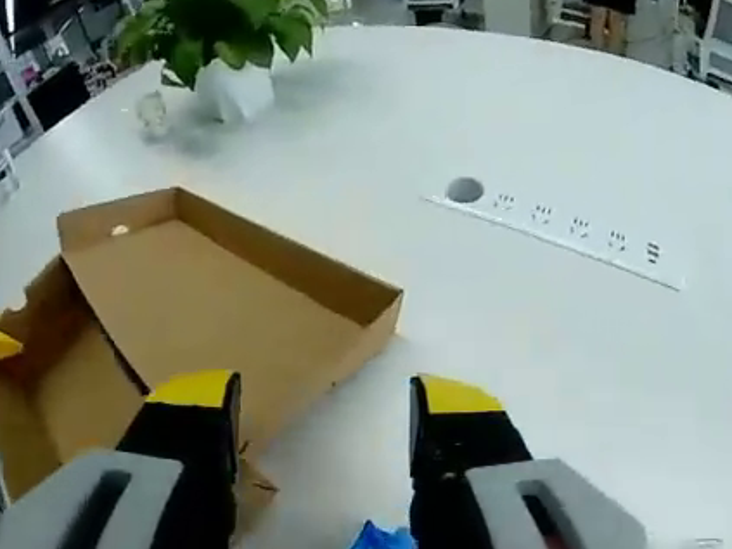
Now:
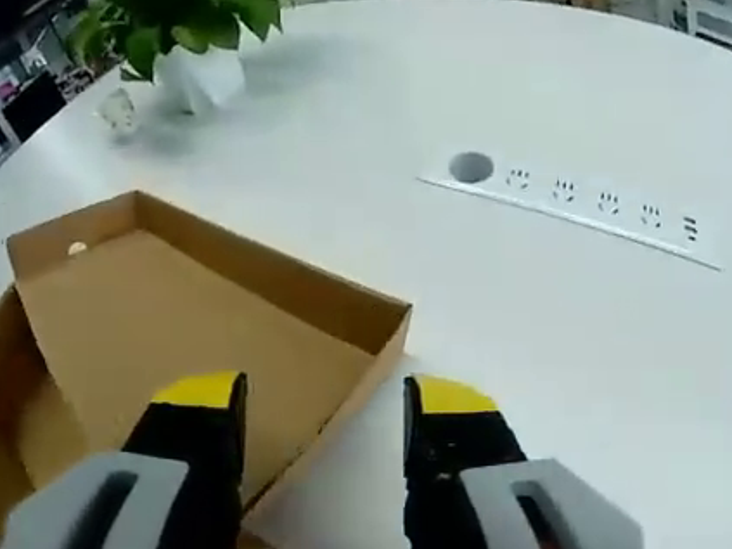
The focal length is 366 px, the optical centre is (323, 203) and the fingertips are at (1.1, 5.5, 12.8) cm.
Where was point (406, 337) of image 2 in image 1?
[398, 318]
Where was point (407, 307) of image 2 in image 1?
[399, 292]
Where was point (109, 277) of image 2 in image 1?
[148, 258]
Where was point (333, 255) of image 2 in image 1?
[340, 249]
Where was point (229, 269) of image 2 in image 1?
[256, 254]
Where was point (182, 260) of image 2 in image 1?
[211, 246]
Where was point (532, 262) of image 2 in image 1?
[507, 270]
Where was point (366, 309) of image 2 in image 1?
[363, 291]
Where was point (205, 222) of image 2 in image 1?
[239, 215]
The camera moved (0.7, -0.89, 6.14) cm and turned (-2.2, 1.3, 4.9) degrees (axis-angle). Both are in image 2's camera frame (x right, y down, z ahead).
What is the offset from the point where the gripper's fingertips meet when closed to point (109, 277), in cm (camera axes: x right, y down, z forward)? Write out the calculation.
Same point in image 1: (148, 258)
Lens distortion: too large to triangulate
Estimated depth ~ 26.5 cm
Right of the camera ~ -17.9 cm
Down from the camera ~ 6.2 cm
Offset = (right, down, depth) - fingertips = (-17.9, 6.2, 26.5) - (1.1, 5.5, 12.8) = (-19.0, 0.7, 13.7) cm
Would closing now pinch that exact spot? no
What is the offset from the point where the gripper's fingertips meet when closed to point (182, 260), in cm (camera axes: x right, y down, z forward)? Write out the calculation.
Same point in image 1: (211, 246)
Lens distortion: too large to triangulate
Estimated depth ~ 29.9 cm
Right of the camera ~ -12.2 cm
Down from the camera ~ 4.9 cm
Offset = (right, down, depth) - fingertips = (-12.2, 4.9, 29.9) - (1.1, 5.5, 12.8) = (-13.3, -0.6, 17.1) cm
Would closing now pinch that exact spot? no
